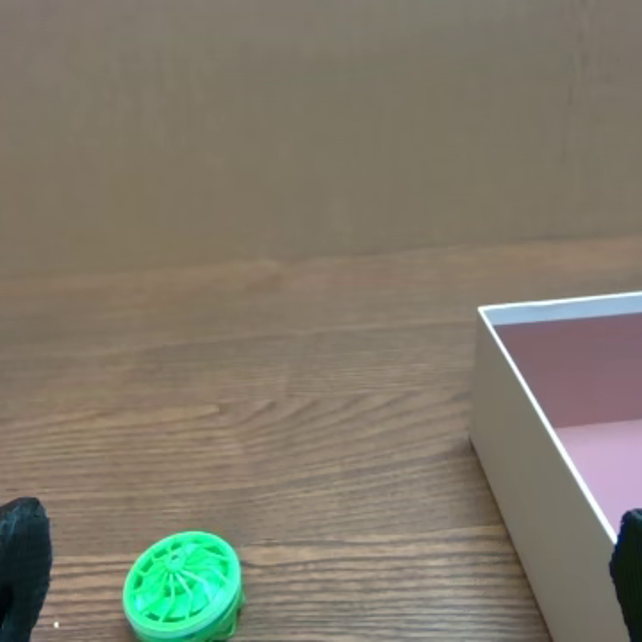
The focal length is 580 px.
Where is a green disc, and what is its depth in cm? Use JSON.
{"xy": [184, 578], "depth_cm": 25.0}
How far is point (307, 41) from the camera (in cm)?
50.3
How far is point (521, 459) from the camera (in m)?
0.26
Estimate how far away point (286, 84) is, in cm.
52.0
